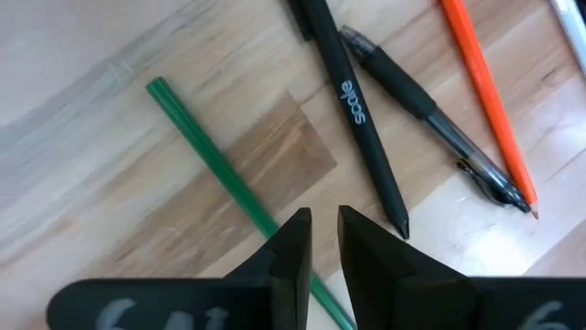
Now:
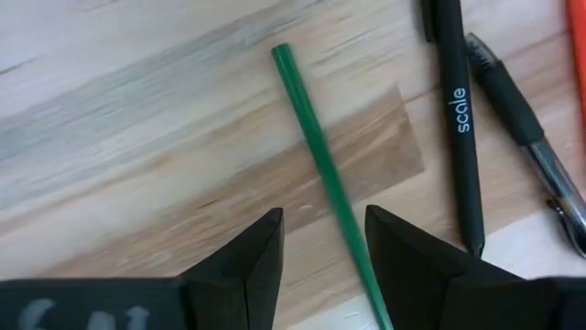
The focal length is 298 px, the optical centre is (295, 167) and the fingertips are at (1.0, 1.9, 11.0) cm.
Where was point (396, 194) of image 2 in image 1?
[316, 193]
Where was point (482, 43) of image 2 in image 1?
[357, 33]
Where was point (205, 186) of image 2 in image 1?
[116, 238]
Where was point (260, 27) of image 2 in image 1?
[129, 64]
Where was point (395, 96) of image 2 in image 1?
[288, 101]
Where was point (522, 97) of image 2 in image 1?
[408, 76]
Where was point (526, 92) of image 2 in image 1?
[412, 68]
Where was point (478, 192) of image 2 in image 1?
[390, 173]
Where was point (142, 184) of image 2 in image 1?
[47, 254]
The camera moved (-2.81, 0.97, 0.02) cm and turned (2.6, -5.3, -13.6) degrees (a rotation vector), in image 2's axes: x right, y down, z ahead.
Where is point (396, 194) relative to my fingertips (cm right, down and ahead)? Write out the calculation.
Same point in image 1: (316, 193)
Lens distortion: small
Corrected for the turn = (316, 193) rotated by (-2.6, 5.3, 13.6) degrees = (335, 214)
Shift in x = 335 − 396 = -61 px
Pixels from centre = 335 − 295 = 40 px
Depth = (focal length × move right − pixels from centre × move ahead) ÷ shift = (298 × (-2.81) − 40 × 0.02) ÷ (-61) = (-837.38 − 0.8) ÷ (-61) = -838.18 ÷ (-61) = 13.7 cm
Right of the camera = (x − centre x) × depth ÷ focal length = (396 − 295) × 13.7 ÷ 298 = 4.6 cm
Down from the camera = (y − centre y) × depth ÷ focal length = (194 − 167) × 13.7 ÷ 298 = 1.2 cm
From the fingertips = (right, down, depth) − fingertips = (4.6, 1.2, 13.7) − (1.0, 1.9, 11.0) = (3.6, -0.7, 2.7) cm
If I closed now, would that point be between the fingertips? no
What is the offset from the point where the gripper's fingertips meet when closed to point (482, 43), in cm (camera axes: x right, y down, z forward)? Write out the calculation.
Same point in image 1: (357, 33)
Lens distortion: small
Corrected for the turn = (357, 33) rotated by (-2.6, 5.3, 13.6) degrees = (414, 67)
Shift in x = 414 − 482 = -68 px
Pixels from centre = 414 − 295 = 119 px
Depth = (focal length × move right − pixels from centre × move ahead) ÷ shift = (298 × (-2.81) − 119 × 0.02) ÷ (-68) = (-837.38 − 2.38) ÷ (-68) = -839.76 ÷ (-68) = 12.3 cm
Right of the camera = (x − centre x) × depth ÷ focal length = (482 − 295) × 12.3 ÷ 298 = 7.7 cm
Down from the camera = (y − centre y) × depth ÷ focal length = (43 − 167) × 12.3 ÷ 298 = -5.1 cm
From the fingertips = (right, down, depth) − fingertips = (7.7, -5.1, 12.3) − (1.0, 1.9, 11.0) = (6.7, -7.0, 1.3) cm
If I closed now, would that point be between the fingertips? no
